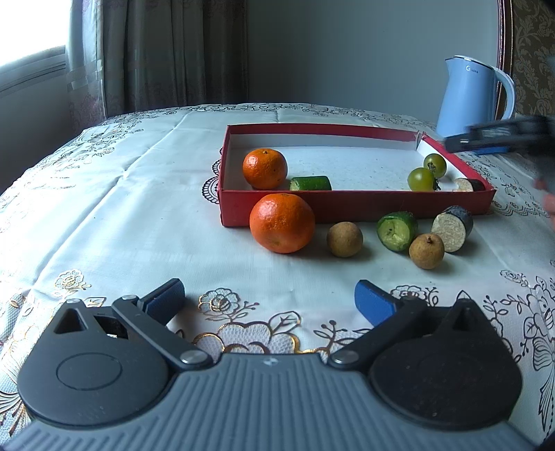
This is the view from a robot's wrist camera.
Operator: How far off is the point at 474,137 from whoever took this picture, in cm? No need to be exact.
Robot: Roughly 18 centimetres.
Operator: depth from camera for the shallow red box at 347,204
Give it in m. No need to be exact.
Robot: Roughly 0.20 metres.
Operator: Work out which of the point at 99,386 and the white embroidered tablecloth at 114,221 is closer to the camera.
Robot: The point at 99,386.
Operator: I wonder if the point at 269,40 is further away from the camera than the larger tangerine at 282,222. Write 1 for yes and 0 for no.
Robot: 1
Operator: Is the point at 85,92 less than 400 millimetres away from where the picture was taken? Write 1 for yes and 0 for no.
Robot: 0
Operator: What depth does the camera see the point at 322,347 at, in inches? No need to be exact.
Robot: Roughly 5 inches.
